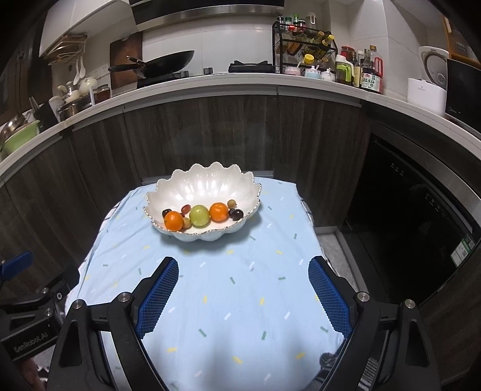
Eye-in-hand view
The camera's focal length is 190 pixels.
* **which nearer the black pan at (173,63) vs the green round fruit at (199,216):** green round fruit
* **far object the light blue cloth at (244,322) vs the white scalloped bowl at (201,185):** white scalloped bowl
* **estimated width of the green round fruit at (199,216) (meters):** 0.047
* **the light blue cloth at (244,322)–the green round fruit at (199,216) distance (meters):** 0.245
